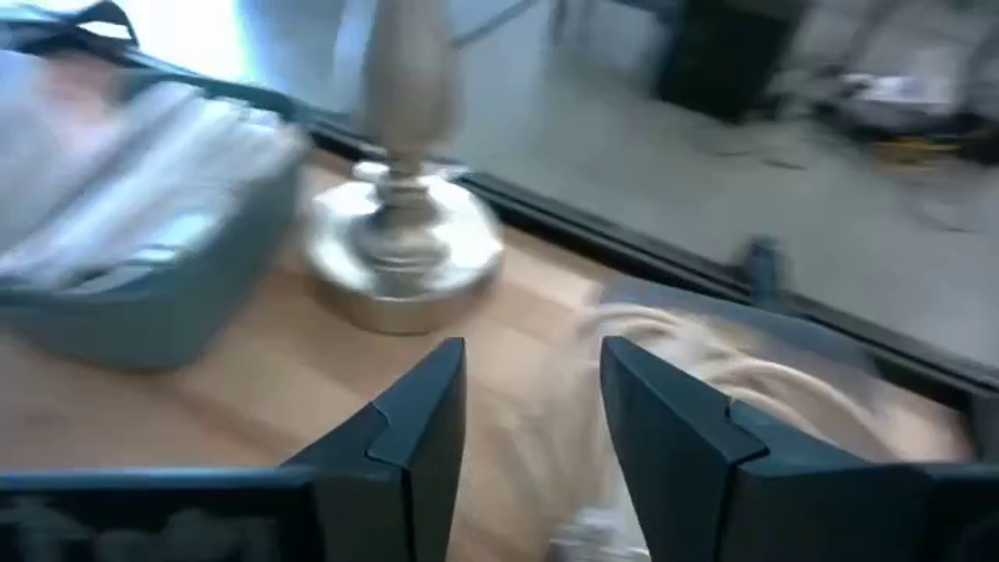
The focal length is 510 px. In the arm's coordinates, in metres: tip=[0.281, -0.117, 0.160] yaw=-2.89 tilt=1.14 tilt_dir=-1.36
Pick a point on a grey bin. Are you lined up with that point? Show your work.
Grey bin: at (144, 325)
Going straight down, the gripper lands: below the image
Offset right in the image ≈ -0.175 m
Offset up in the image ≈ 0.094 m
Image right, in the arm's axes = (cos(yaw), sin(yaw)) = (cos(-2.89), sin(-2.89)) = (-0.969, -0.249)
Image up, in the arm's axes = (-sin(yaw), cos(yaw)) = (0.249, -0.969)
Move = offset right × image right + offset up × image up = -0.175 × (-0.969, -0.249) + 0.094 × (0.249, -0.969) = (0.193, -0.048) m
New position = tip + move = (0.281, -0.117) + (0.193, -0.048) = (0.474, -0.165) m
Distance to move = √(0.193² + (-0.048)²) = 0.199 m
Lined up (within 0.02 m)? 0.199 ≥ 0.02, so no
